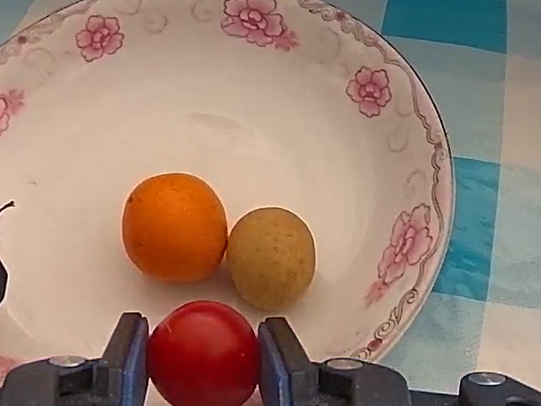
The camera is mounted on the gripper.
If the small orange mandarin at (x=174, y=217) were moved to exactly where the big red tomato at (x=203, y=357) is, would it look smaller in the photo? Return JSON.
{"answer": "no"}

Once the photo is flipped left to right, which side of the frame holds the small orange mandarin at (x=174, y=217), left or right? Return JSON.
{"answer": "right"}

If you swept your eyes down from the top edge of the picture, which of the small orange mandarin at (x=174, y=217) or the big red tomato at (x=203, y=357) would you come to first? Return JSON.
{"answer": "the small orange mandarin"}

